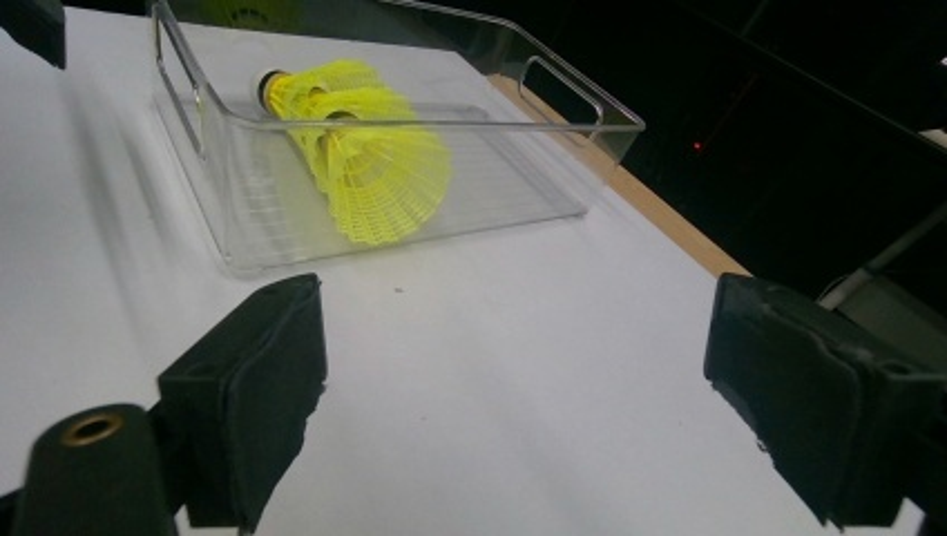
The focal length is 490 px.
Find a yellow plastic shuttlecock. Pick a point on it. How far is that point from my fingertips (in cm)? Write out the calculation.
Where the fingertips would meet: pixel (511, 296), depth ≈ 11.2 cm
Yellow plastic shuttlecock: pixel (380, 166), depth ≈ 21.3 cm
Forward = object depth − fingertip depth = 21.3 − 11.2 = 10.1 cm
Right of the fingertips ≈ -4.9 cm
Down from the fingertips ≈ -5.1 cm
Distance = √(forward² + right² + down²) = √(10.1² + (-4.9)² + (-5.1)²) = 12.3 cm
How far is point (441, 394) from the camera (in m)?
0.207
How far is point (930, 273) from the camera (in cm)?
122.3
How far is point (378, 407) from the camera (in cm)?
19.2
